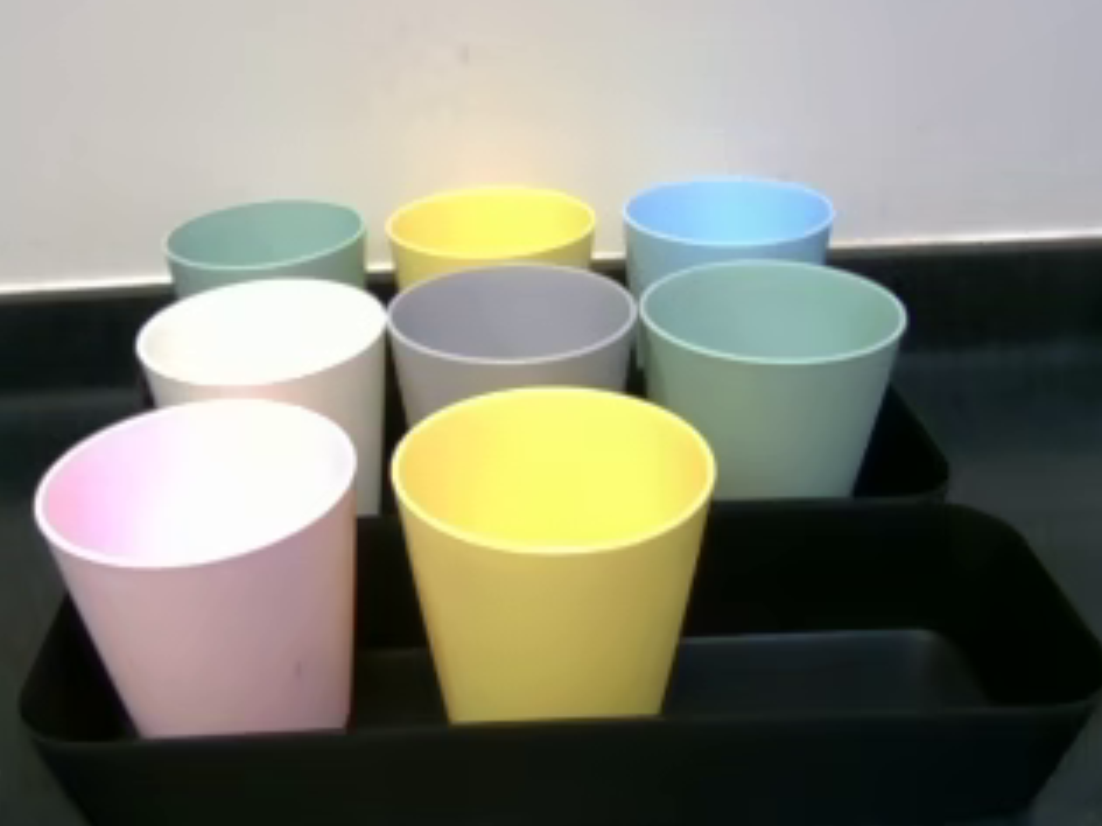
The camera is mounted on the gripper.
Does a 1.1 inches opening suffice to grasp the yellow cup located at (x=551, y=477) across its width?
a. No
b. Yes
a
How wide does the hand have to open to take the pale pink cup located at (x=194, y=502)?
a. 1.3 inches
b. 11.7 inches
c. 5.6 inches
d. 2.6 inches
d
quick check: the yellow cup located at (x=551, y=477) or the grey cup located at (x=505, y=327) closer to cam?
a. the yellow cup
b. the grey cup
a
